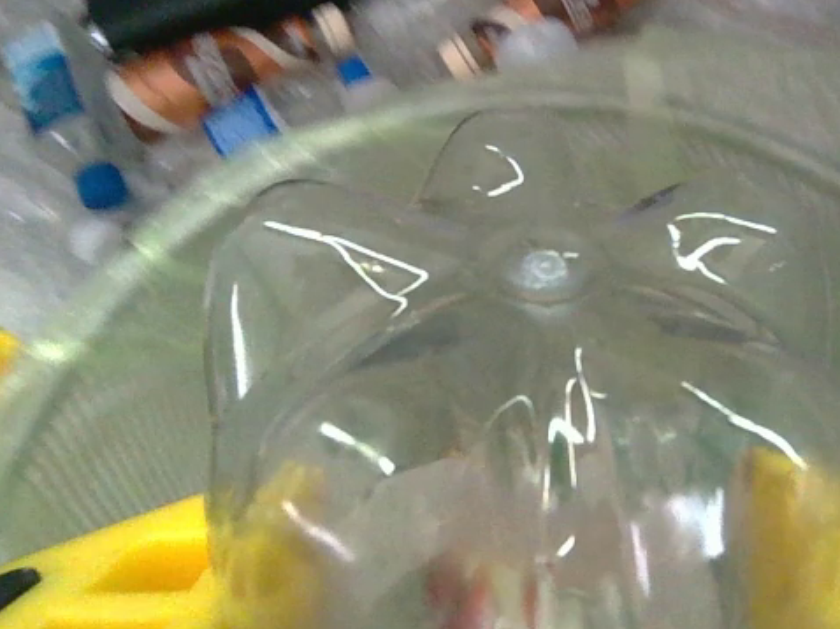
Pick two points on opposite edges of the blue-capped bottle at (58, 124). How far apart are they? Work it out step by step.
Actual span ≈ 3.9 cm
Edges: (33, 136), (86, 112)
Apparent span = sqrt((86 - 33)^2 + (136 - 112)^2) = 58 px
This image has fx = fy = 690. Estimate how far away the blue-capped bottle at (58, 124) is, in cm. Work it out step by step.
Depth = focal length * actual span / apparent span = 690 * 3.9 / 58 = 46.4 cm
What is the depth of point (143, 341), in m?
0.180
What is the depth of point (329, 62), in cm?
49.9
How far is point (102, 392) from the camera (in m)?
0.176
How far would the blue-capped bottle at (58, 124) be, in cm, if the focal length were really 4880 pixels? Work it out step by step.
Depth = focal length * actual span / apparent span = 4880 * 3.9 / 58 = 328.1 cm
